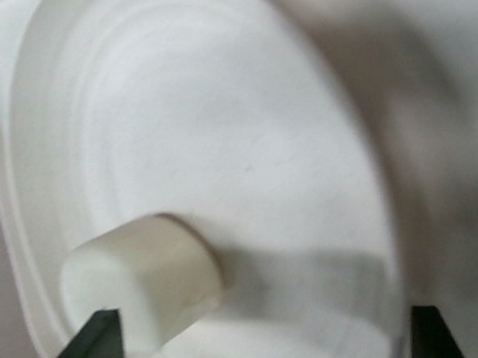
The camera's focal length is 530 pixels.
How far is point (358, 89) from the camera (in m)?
0.154
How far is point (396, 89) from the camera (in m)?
0.147
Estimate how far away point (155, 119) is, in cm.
21.0
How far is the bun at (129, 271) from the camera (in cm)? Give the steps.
Physical size: about 4.5 cm
Edges: (103, 234), (175, 335)
Apparent size = sqrt((175 - 103)^2 + (335 - 234)^2) = 124 px
Depth = focal length * physical size / apparent size = 530 * 4.5 / 124 = 19.2 cm
